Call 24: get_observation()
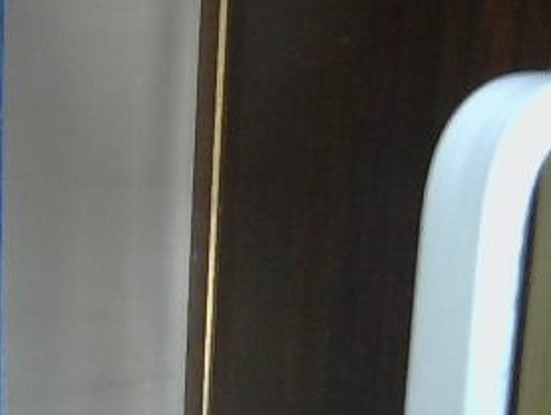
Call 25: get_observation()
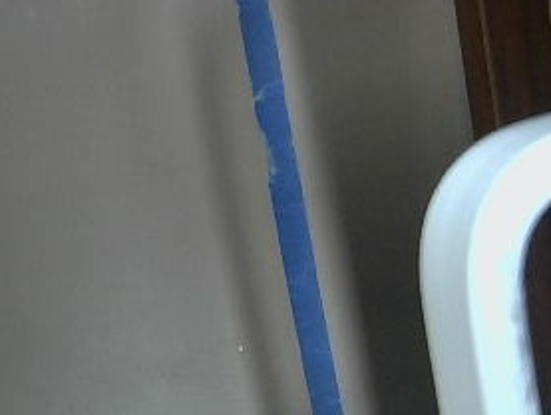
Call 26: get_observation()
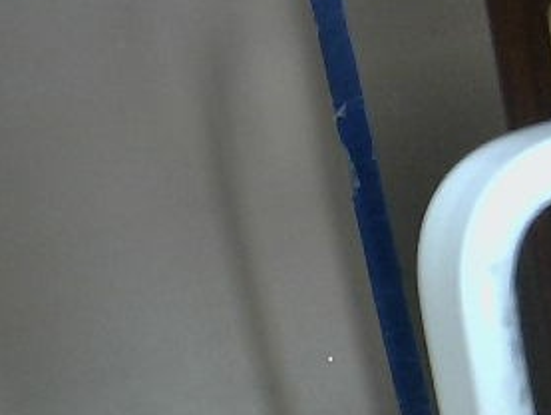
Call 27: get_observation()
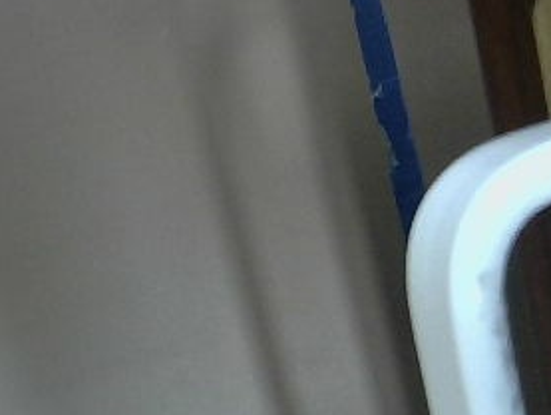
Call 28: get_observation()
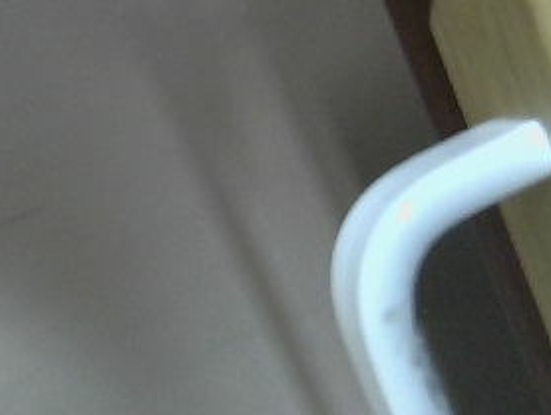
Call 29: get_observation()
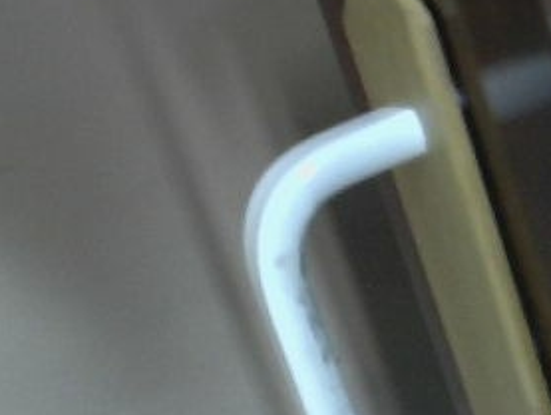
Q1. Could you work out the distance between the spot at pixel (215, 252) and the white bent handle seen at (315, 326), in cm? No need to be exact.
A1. 15

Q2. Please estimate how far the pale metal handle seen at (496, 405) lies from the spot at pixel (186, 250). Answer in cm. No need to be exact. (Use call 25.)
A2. 13

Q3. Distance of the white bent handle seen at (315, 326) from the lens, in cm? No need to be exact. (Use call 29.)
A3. 14

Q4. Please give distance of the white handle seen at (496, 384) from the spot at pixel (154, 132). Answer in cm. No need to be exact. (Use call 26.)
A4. 14

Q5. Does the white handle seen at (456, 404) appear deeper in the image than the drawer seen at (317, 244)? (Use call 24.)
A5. no

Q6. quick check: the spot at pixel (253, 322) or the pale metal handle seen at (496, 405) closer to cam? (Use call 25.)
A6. pale metal handle seen at (496, 405)

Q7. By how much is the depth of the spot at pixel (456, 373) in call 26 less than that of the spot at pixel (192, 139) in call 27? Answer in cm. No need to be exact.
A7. 12

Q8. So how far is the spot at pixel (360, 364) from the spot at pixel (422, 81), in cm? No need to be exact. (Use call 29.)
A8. 19

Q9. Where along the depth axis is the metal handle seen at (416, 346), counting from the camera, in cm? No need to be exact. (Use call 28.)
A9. 12

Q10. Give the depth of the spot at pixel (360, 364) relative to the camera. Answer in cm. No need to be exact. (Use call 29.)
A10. 31

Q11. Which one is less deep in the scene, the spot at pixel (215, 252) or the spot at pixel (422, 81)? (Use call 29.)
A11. spot at pixel (422, 81)

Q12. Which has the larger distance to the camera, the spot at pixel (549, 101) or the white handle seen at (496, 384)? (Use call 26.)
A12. spot at pixel (549, 101)

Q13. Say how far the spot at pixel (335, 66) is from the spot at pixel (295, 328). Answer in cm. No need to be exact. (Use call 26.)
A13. 8

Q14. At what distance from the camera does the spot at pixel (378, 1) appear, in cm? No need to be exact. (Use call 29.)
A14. 14

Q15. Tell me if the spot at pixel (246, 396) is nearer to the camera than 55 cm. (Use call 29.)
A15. yes

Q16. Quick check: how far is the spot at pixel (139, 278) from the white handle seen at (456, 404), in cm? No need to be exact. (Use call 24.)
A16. 15

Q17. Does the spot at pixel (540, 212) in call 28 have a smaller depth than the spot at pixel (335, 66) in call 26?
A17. yes

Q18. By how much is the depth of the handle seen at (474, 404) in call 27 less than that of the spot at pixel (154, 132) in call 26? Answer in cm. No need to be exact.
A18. 10

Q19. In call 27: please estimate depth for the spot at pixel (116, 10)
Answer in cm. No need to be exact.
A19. 26

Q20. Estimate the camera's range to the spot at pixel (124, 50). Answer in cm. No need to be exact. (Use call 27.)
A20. 26

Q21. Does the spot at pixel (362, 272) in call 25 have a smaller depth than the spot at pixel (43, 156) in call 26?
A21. no

